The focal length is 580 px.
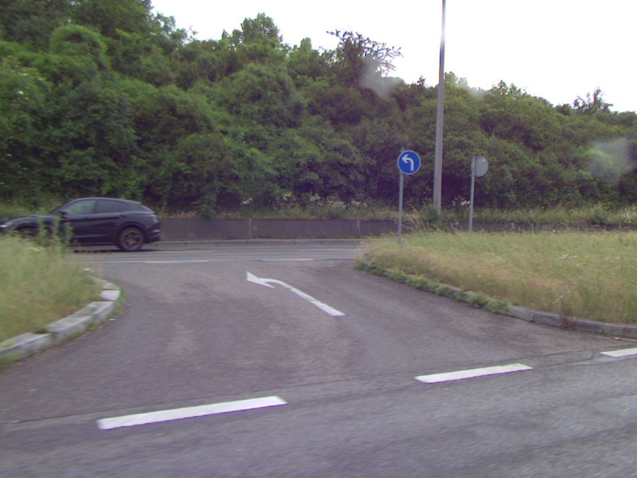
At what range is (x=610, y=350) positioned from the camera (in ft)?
23.7

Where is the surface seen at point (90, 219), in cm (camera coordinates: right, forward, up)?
(-681, 1754, 54)

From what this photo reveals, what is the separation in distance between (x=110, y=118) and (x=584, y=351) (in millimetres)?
19753

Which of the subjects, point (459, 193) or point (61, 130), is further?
point (459, 193)

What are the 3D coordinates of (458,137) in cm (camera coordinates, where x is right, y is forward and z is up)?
(707, 2888, 495)

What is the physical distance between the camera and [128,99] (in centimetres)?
2435

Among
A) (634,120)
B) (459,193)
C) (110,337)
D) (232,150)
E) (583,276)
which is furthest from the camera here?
(634,120)

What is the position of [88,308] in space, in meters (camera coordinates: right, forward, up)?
(-3.04, 7.80, -0.89)

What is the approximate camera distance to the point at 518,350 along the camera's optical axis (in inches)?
282

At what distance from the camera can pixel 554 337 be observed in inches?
312

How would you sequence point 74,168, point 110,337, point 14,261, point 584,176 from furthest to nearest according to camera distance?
point 584,176
point 74,168
point 14,261
point 110,337

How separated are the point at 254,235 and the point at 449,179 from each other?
11965 mm

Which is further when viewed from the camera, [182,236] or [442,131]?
[442,131]

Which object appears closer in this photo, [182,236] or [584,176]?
[182,236]

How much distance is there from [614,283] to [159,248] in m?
12.6

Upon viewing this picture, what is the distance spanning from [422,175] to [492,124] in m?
9.27

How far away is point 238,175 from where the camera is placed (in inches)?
956

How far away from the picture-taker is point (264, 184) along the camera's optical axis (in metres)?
25.0

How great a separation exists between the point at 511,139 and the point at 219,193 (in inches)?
711

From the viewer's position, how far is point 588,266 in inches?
390

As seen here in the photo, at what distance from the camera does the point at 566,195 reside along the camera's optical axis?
32856 mm

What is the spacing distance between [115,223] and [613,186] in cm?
2973

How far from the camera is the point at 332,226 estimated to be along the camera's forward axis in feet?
82.6
